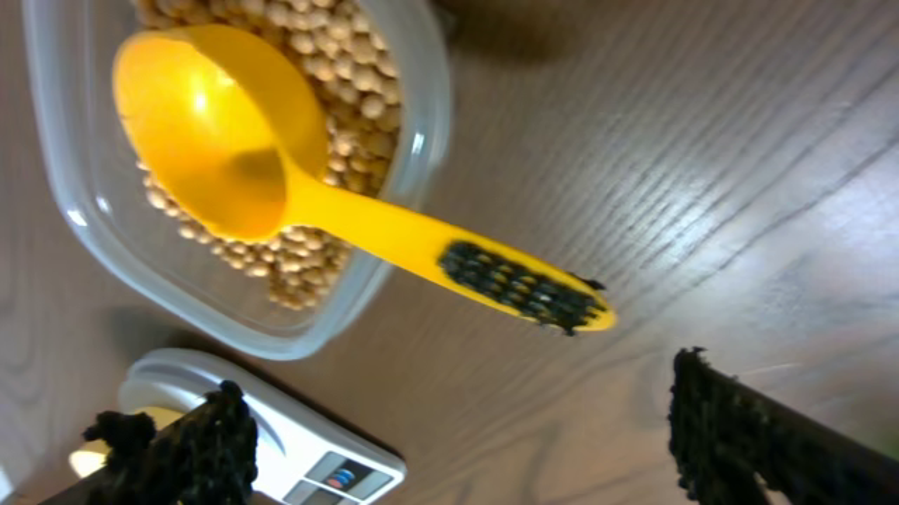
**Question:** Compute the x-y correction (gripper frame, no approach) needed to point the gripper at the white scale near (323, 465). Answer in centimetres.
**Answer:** It's 9.5 centimetres to the left and 22.7 centimetres down in the gripper's frame.

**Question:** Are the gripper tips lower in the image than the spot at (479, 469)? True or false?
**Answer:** False.

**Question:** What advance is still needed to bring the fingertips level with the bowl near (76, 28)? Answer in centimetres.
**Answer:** About 7.5 centimetres along the axis.

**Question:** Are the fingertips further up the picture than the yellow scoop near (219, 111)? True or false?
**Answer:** False.

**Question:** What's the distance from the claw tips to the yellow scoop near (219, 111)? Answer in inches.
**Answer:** Estimated at 4.8 inches.

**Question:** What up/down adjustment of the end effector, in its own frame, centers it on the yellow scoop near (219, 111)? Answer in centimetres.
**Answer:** The gripper should go 5.1 centimetres up.

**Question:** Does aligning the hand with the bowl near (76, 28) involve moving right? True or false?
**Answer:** false

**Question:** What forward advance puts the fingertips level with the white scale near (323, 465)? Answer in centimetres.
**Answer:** 17.8 centimetres forward.

